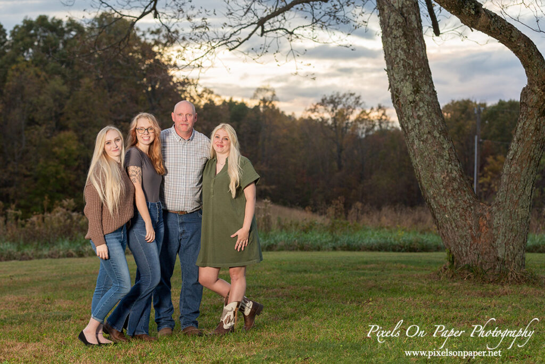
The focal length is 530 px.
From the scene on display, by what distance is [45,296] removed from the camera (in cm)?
754

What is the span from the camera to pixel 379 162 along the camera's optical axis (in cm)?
4703

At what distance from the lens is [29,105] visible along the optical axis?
37188mm

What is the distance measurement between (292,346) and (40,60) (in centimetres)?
4367

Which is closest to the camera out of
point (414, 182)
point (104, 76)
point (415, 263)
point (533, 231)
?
point (415, 263)

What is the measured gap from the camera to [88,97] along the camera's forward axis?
37.5 m

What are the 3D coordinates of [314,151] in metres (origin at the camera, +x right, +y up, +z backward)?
(4.00, 2.92, -50.44)

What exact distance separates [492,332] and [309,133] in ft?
156

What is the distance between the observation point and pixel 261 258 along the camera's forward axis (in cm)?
501

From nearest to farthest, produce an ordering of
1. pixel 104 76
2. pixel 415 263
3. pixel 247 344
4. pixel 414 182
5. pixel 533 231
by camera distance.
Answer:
pixel 247 344 < pixel 415 263 < pixel 533 231 < pixel 104 76 < pixel 414 182

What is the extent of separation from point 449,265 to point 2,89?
125 ft

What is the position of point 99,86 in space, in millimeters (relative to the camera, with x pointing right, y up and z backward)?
(-12201, 6747, -37562)

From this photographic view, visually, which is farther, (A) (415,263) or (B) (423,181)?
(A) (415,263)

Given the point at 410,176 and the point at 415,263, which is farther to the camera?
the point at 410,176

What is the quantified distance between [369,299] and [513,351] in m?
2.31

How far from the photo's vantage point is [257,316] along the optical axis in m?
5.76

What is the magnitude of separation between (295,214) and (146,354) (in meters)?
16.2

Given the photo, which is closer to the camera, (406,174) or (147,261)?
(147,261)

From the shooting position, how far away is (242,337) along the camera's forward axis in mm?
4781

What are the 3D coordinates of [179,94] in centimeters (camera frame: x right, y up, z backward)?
(-599, 559, -3419)

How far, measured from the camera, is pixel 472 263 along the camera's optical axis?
7668 millimetres

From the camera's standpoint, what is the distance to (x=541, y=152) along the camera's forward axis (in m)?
7.37

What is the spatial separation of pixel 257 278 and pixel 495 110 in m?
41.9
